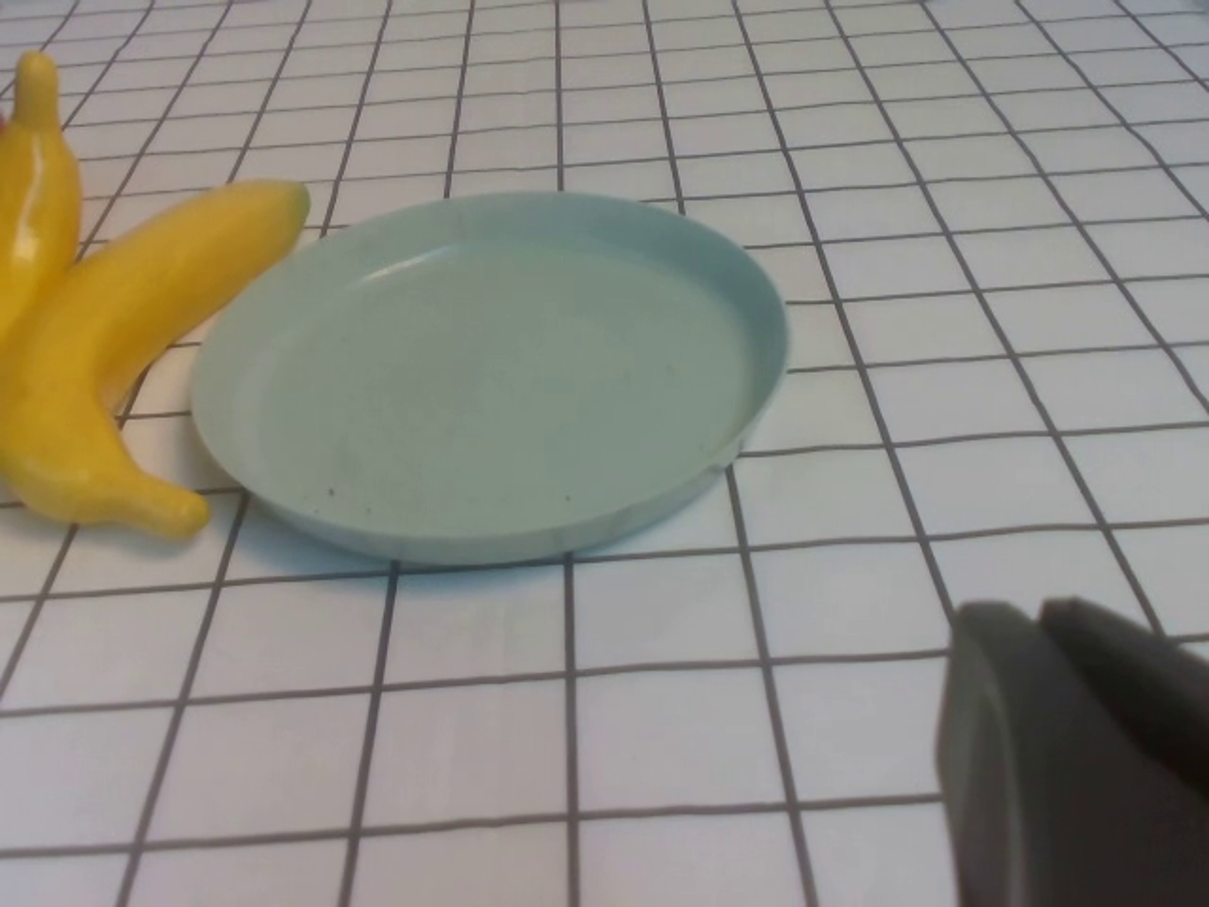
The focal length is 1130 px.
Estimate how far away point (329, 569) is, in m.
0.309
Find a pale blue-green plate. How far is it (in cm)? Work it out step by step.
Pixel: (488, 378)
Opposite edges: (192, 397), (784, 360)
Size in pixels = sqrt((784 - 192)^2 + (397 - 360)^2) = 593 px
Real size ≈ 18.1 cm
Distance = focal length * real size / size in pixels = 1130 * 18.1 / 593 = 34.5 cm
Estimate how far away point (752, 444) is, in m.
0.346
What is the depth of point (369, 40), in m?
0.593
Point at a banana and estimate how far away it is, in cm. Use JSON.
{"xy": [78, 350], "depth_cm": 33.7}
